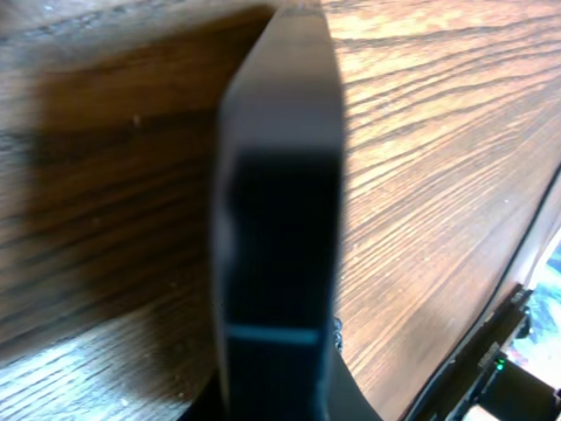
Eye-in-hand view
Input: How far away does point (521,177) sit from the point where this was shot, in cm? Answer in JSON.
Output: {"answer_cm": 28}
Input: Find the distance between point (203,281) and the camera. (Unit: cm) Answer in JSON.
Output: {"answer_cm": 10}
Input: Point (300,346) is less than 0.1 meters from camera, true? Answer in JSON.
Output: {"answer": true}
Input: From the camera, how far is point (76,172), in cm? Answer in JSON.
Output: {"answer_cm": 7}
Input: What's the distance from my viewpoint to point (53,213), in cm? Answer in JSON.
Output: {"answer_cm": 7}
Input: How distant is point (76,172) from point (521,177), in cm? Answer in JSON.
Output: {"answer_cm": 31}
